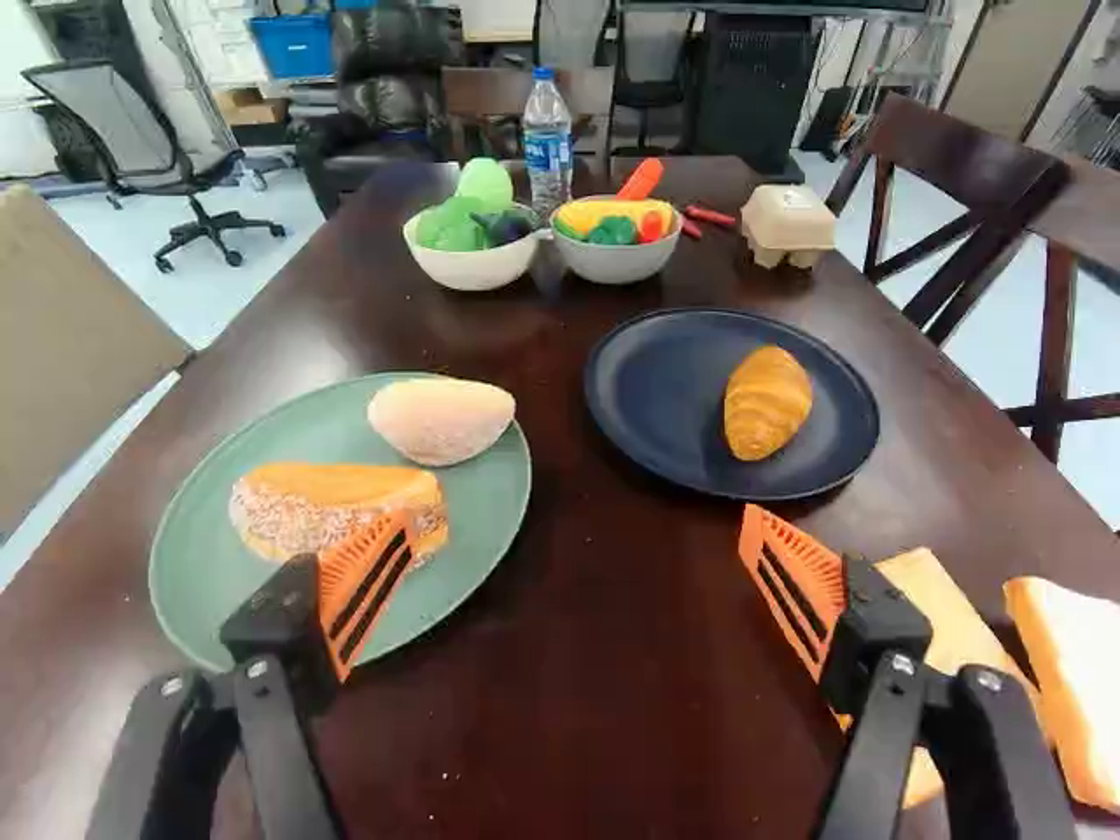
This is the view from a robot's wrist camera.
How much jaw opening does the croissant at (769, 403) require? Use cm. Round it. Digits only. 7
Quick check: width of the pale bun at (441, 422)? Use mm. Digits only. 69
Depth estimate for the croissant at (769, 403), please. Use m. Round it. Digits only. 0.33
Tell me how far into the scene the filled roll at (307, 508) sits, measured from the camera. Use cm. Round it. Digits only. 24
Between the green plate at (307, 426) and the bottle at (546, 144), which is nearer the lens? green plate
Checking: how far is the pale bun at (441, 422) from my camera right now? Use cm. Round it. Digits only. 31
